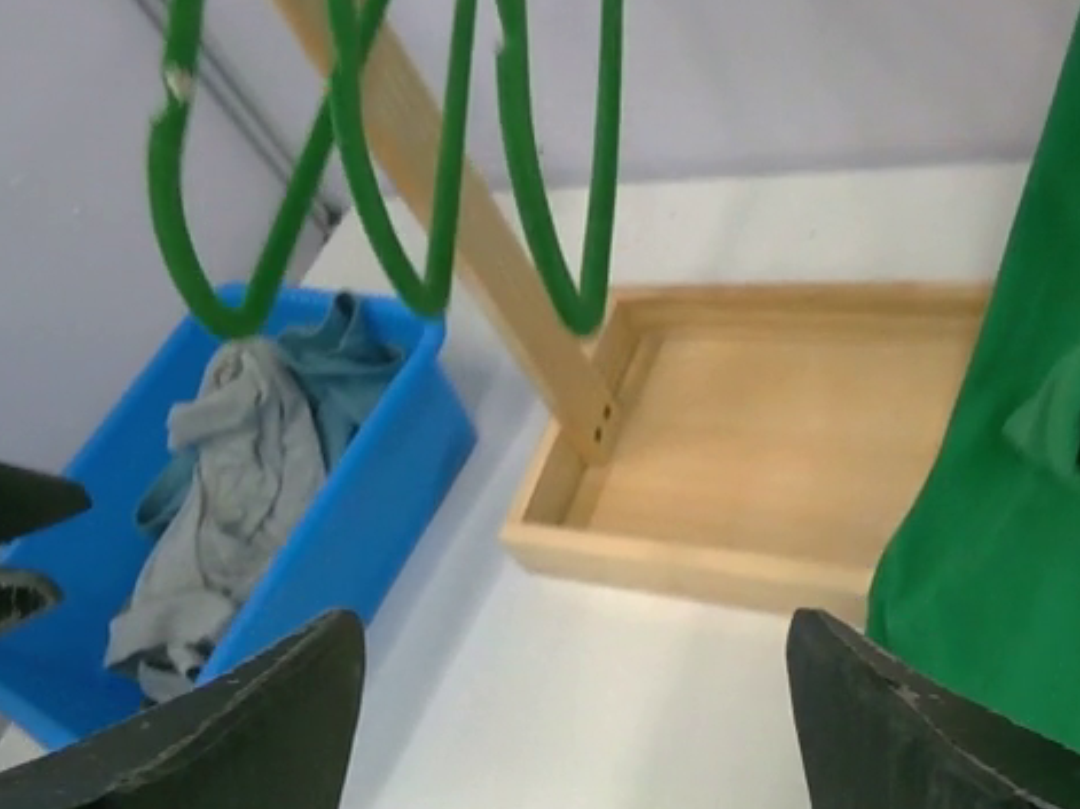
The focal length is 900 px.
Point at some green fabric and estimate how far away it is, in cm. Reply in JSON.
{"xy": [1060, 592], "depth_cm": 41.3}
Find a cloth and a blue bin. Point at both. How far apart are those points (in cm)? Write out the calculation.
Cloth: pixel (248, 434), depth ≈ 70.4 cm
Blue bin: pixel (40, 674), depth ≈ 69.3 cm
Gap across the image ≈ 24.7 cm
Depth gap = 70.4 - 69.3 = 1.1 cm
Total distance = sqrt(gap across the image^2 + depth gap^2) = sqrt(24.7^2 + 1.1^2) = 24.7 cm
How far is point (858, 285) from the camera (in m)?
0.625
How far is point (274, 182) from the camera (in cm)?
103.2
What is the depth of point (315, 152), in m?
0.352
